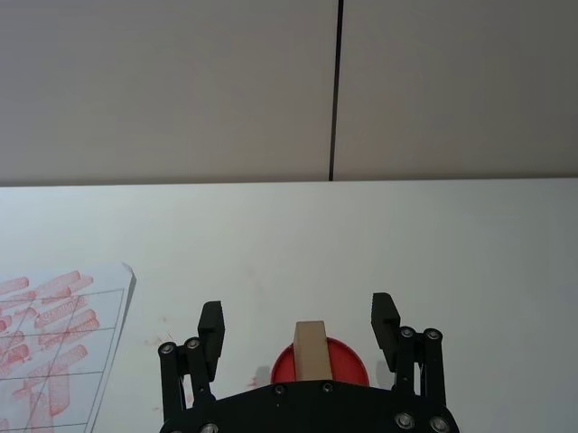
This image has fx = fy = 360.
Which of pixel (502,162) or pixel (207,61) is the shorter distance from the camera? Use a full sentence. Of pixel (502,162) and pixel (207,61), nearest the camera position is pixel (207,61).
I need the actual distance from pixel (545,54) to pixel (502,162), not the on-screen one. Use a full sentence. In the real scene, pixel (545,54) and pixel (502,162) are separated by 10.5 cm, point to point.
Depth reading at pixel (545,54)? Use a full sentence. The distance between the lens and pixel (545,54) is 27.9 cm.
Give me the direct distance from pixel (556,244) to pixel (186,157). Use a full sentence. The actual distance between pixel (556,244) and pixel (186,157) is close to 35.8 cm.
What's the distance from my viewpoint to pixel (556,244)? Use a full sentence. From where the picture was taken, pixel (556,244) is about 31.1 cm away.
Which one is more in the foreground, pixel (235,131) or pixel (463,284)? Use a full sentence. Pixel (235,131) and pixel (463,284) differ in depth, and the closer of them is pixel (463,284).
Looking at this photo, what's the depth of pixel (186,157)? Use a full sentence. From the lens, pixel (186,157) is about 36.9 cm away.
